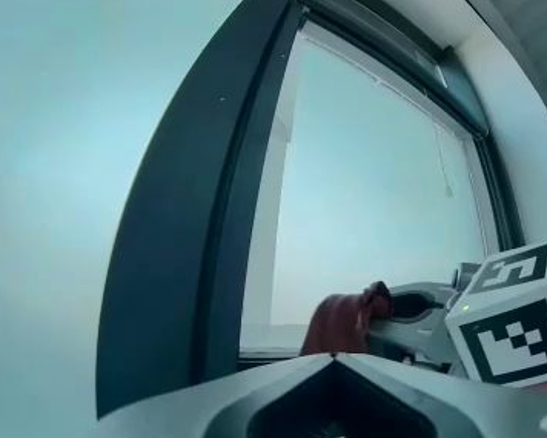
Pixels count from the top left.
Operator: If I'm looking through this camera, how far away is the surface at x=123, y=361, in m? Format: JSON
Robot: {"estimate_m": 0.154}
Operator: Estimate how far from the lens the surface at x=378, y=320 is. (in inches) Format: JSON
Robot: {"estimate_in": 7.0}
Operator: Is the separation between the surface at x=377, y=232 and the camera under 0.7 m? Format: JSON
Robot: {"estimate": true}
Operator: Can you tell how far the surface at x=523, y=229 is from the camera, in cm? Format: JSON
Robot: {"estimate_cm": 50.8}
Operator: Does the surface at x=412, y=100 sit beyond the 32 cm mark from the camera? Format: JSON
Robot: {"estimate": true}
